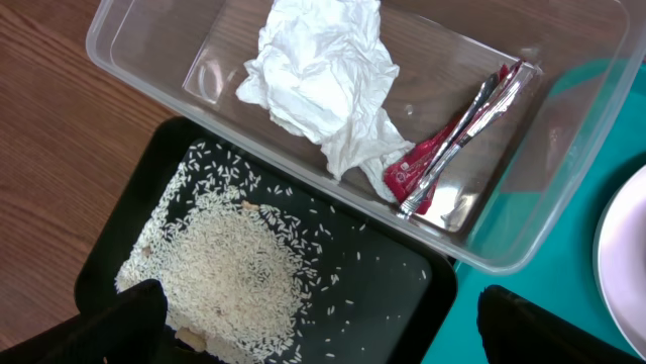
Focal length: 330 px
Input: How far forward until the jaws are level with the tissue? Say it as you would aloud.
Output: twenty-one centimetres
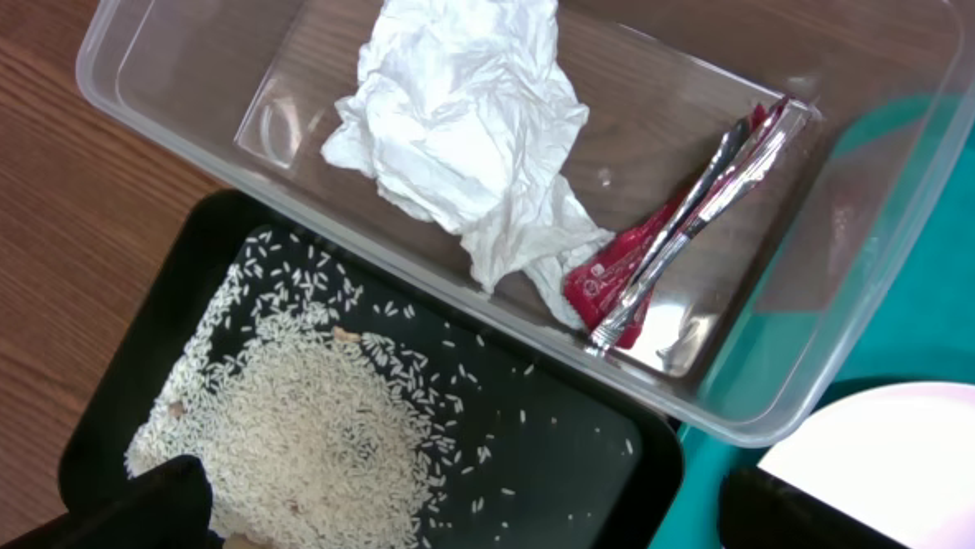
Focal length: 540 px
Input: How far forward until the jaws are level with the white tissue? Say it as you would aloud.
Output: twenty-one centimetres
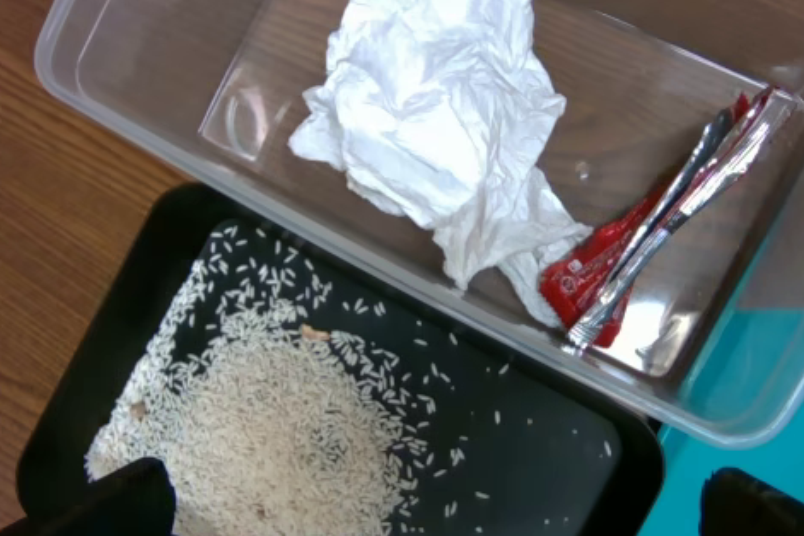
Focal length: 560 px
Input: How far forward until the jaws are level with the black tray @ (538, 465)? Say it as you would aloud.
Output: fourteen centimetres
